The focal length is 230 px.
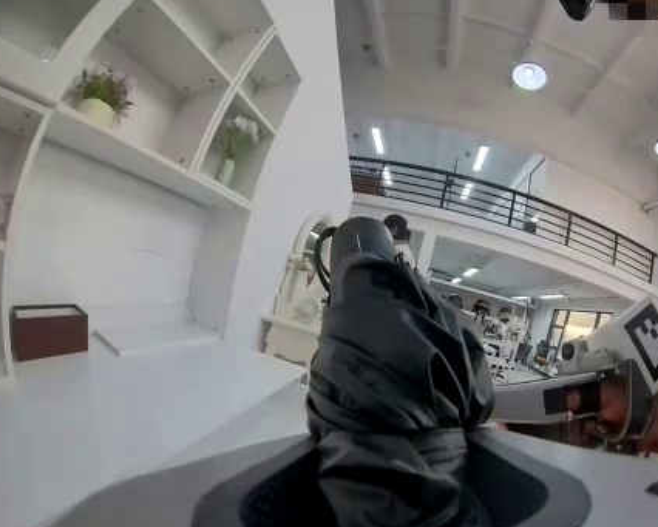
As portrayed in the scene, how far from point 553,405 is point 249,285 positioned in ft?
4.620

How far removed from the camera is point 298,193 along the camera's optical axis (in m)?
1.654

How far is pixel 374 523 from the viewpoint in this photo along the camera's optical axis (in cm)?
5.1

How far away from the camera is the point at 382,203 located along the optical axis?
163.69 inches

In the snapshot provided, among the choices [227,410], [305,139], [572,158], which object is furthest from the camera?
[572,158]

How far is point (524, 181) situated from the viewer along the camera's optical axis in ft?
13.588

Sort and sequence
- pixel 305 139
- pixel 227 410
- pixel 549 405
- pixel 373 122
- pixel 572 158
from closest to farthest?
1. pixel 549 405
2. pixel 227 410
3. pixel 305 139
4. pixel 572 158
5. pixel 373 122

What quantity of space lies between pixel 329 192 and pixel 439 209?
2514mm

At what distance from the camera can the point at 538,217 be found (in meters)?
3.223

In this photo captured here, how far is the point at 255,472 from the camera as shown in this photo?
0.062 m

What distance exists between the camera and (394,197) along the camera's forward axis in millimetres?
4387

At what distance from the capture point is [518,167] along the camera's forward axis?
408.5 centimetres

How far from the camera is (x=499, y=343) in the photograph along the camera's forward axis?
325.0 centimetres

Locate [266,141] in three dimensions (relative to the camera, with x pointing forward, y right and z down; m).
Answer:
(0.946, -0.265, -0.496)

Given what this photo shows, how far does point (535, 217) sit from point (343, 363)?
4.968 metres

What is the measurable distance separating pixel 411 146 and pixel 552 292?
4.909 meters

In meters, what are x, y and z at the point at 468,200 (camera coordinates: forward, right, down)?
(3.933, 2.572, -1.321)

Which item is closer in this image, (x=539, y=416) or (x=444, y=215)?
(x=539, y=416)

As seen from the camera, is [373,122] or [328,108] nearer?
[328,108]

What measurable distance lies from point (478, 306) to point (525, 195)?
2396mm

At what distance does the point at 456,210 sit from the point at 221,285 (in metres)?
3.921

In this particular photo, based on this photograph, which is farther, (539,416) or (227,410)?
(227,410)

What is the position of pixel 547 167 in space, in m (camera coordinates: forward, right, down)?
(3.337, 4.149, -2.210)
